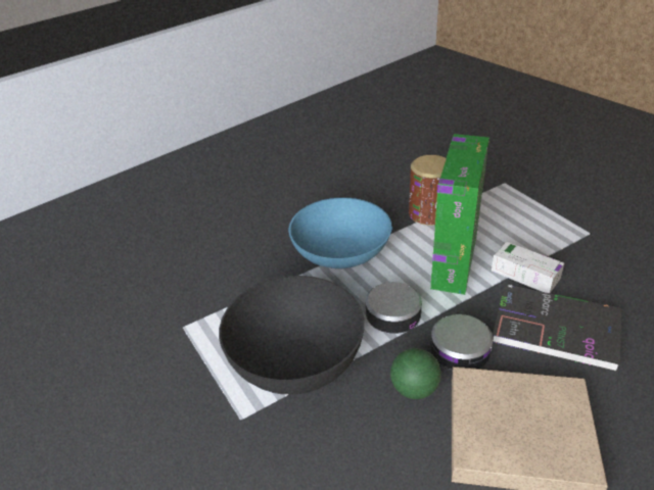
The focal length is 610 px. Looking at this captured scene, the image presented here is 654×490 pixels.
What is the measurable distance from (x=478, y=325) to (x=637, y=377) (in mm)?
219

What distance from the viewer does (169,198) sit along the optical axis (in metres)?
1.24

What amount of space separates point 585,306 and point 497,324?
0.14 metres

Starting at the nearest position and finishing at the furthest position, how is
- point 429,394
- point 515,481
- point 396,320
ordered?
point 515,481, point 429,394, point 396,320

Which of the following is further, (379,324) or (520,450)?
(379,324)

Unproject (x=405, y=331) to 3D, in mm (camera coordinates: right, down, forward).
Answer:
(116, 129, 904)

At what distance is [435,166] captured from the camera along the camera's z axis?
1066 mm

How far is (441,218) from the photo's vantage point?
0.89 m

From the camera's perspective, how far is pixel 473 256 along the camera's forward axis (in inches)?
40.94

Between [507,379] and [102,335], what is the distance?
0.60m

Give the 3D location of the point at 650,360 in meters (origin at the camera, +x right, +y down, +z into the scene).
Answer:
(0.450, 0.162, 0.848)

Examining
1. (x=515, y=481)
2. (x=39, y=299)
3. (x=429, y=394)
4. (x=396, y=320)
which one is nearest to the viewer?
(x=515, y=481)

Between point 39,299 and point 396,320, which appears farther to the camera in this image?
point 39,299

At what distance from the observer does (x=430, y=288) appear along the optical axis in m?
0.98

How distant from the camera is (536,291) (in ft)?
3.11

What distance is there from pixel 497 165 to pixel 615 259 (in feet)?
1.11

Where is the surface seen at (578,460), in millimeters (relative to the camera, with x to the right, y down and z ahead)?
(291, 250, 703)

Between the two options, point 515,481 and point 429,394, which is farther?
point 429,394

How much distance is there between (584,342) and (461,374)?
195 mm

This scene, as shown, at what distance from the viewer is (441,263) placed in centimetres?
94.2

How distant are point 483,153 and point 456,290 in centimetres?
21.8

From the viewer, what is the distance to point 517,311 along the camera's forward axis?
3.001ft

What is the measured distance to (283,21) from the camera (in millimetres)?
1430
